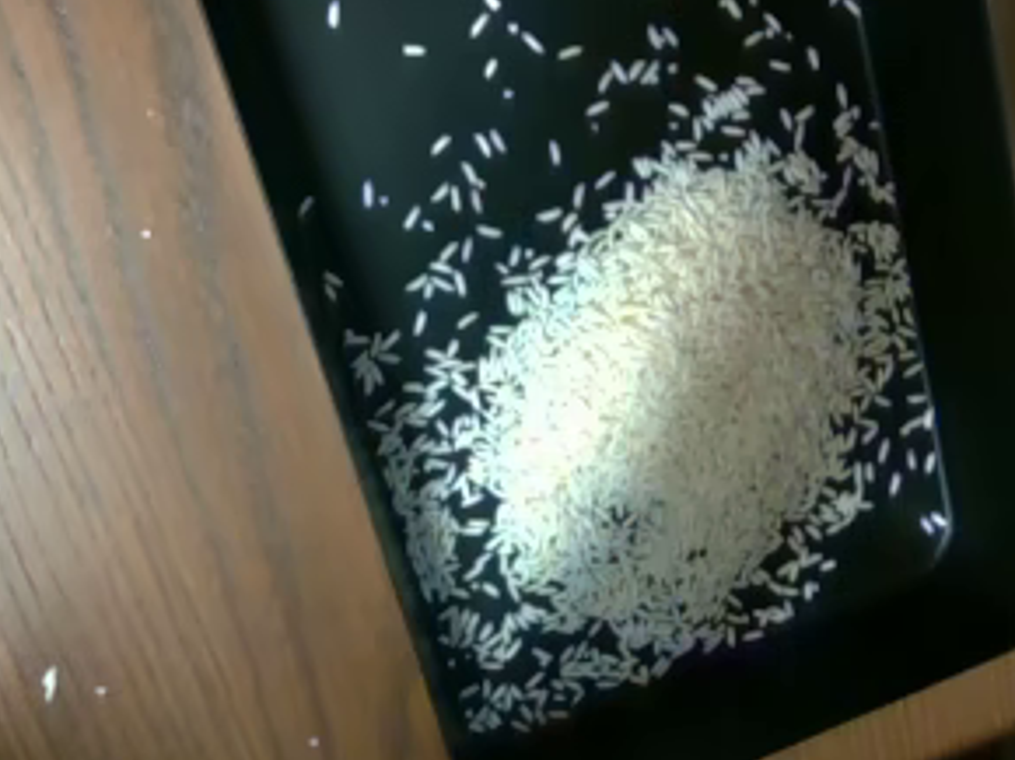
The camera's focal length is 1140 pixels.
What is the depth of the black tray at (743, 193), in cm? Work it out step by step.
Real span: about 18.9 cm
Opposite edges: (316, 335), (1000, 109)
Apparent span = sqrt((1000 - 316)^2 + (335 - 109)^2) = 720 px
Depth = focal length * real span / apparent span = 1140 * 18.9 / 720 = 29.9 cm
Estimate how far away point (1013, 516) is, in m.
0.342
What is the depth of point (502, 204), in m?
0.304
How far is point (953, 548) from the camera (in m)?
0.360
